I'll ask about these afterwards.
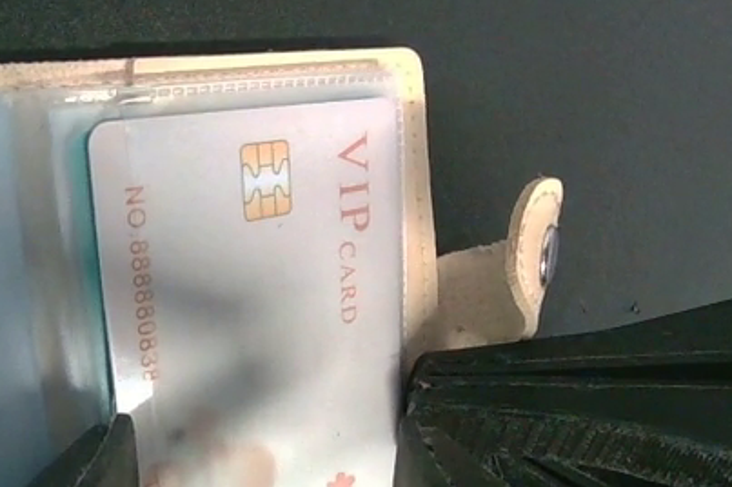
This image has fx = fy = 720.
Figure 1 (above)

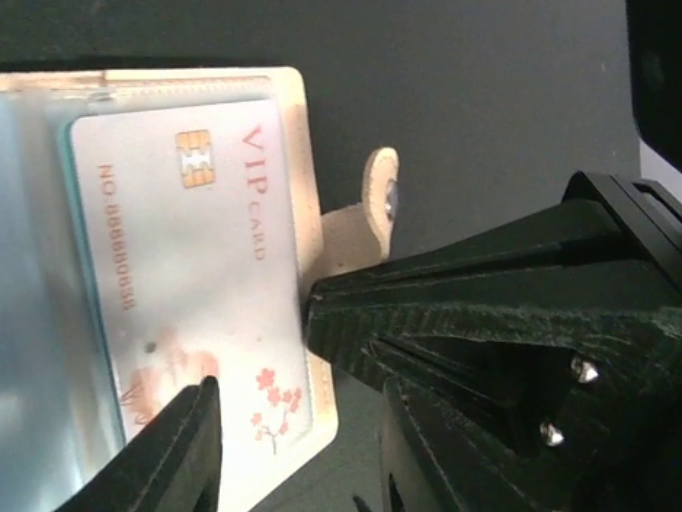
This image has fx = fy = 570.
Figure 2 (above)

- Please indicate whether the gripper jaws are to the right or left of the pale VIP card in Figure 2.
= right
